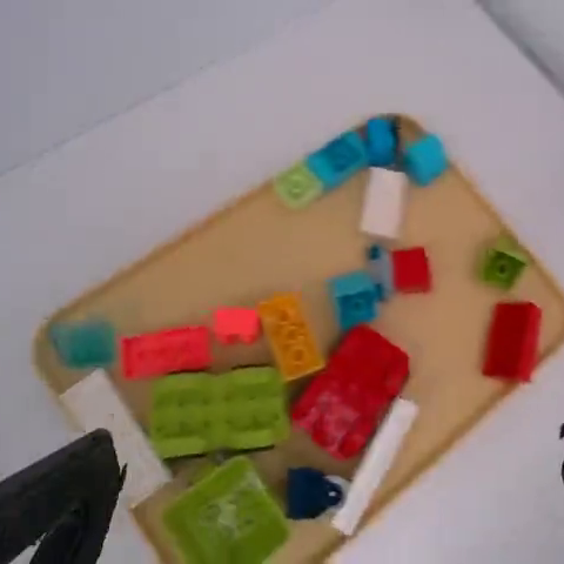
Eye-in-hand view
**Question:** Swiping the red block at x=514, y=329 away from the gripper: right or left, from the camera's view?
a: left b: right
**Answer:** b

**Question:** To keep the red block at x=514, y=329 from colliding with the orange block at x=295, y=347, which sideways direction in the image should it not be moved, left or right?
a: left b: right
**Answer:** a

